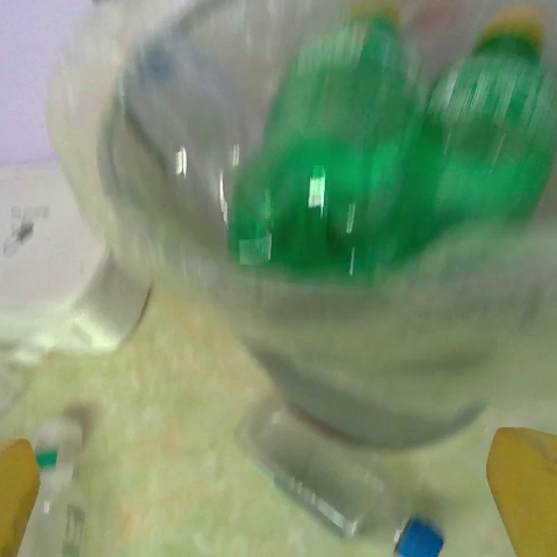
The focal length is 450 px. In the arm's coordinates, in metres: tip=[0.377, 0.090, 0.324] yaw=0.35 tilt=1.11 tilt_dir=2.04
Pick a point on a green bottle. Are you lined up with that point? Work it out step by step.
Green bottle: at (498, 105)
Going straight down, the gripper lands: below the picture
Error right in the picture ≈ 0.098 m
Error up in the picture ≈ 0.143 m
Picture right, in the arm's axes = (cos(yaw), sin(yaw)) = (cos(0.35), sin(0.35)) = (0.939, 0.343)
Picture up, in the arm's axes = (-sin(yaw), cos(yaw)) = (-0.343, 0.939)
Move = error right * picture right + error up * picture up = 0.098 * (0.939, 0.343) + 0.143 * (-0.343, 0.939) = (0.043, 0.168) m
Target = tip + move = (0.377, 0.090) + (0.043, 0.168) = (0.420, 0.258) m
Length of the move = sqrt(0.043^2 + 0.168^2) = 0.173 m
Lined up (within 0.02 m)? 0.173 >= 0.02, so no
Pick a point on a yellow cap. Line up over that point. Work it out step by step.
Yellow cap: at (523, 22)
Going straight down, the gripper lands: below the picture
Error right in the picture ≈ 0.129 m
Error up in the picture ≈ 0.205 m
Picture right, in the arm's axes = (cos(yaw), sin(yaw)) = (cos(0.35), sin(0.35)) = (0.939, 0.343)
Picture up, in the arm's axes = (-sin(yaw), cos(yaw)) = (-0.343, 0.939)
Move = error right * picture right + error up * picture up = 0.129 * (0.939, 0.343) + 0.205 * (-0.343, 0.939) = (0.051, 0.237) m
Target = tip + move = (0.377, 0.090) + (0.051, 0.237) = (0.428, 0.327) m
Length of the move = sqrt(0.051^2 + 0.237^2) = 0.242 m
Lined up before the move (within 0.02 m)? 0.242 >= 0.02, so no
